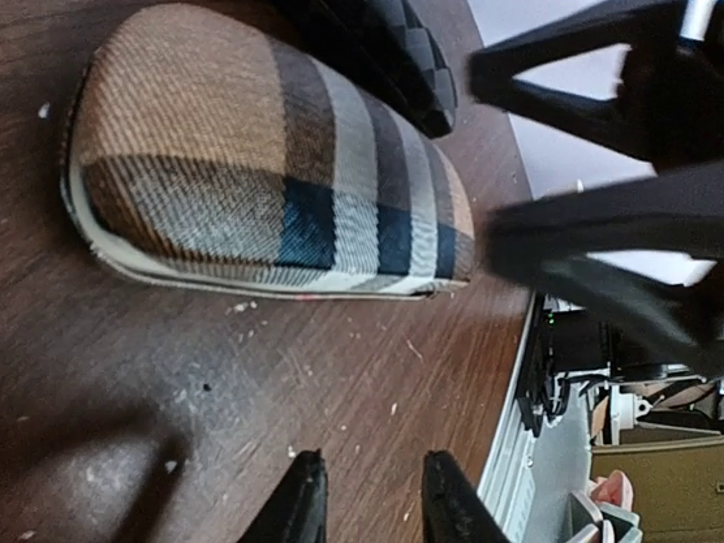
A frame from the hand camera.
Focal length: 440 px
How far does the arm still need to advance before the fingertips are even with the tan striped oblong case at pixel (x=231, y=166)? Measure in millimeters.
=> 8 mm.
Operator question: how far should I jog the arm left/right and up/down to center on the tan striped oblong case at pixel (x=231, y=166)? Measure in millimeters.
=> Left by 25 mm, up by 69 mm.
